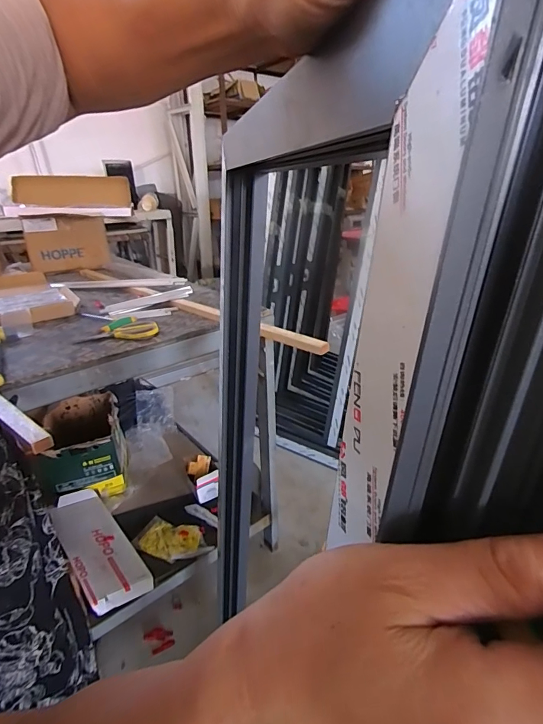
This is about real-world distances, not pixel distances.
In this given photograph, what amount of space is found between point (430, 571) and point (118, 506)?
4.628ft

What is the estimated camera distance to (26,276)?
4.241ft

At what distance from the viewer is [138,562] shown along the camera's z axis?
1.071m

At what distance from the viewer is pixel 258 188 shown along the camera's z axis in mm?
550

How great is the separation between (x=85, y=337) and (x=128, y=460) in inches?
33.01

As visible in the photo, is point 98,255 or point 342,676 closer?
point 342,676

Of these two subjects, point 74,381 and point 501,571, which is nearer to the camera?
point 501,571

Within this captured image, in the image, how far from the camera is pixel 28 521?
22.63 inches

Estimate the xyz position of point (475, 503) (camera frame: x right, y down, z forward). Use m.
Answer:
(0.071, 0.049, 0.138)

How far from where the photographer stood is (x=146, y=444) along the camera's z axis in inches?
64.13

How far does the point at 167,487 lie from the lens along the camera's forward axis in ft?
4.629

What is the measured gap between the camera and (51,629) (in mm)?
640

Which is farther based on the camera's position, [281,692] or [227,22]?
[227,22]

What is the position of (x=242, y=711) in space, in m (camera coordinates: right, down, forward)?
(-0.011, 0.125, 0.142)

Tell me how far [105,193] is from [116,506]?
1.186 metres

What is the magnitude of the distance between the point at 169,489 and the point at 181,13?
1.390 m

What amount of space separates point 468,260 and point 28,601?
2.404ft

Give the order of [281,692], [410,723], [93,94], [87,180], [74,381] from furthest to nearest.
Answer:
[87,180]
[74,381]
[93,94]
[281,692]
[410,723]

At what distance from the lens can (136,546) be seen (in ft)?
3.875

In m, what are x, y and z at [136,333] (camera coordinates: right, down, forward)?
(-0.284, -0.059, 0.833)

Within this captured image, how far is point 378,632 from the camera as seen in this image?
115mm

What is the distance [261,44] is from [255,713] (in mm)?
287

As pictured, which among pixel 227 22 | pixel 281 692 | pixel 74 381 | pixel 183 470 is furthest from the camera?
pixel 183 470
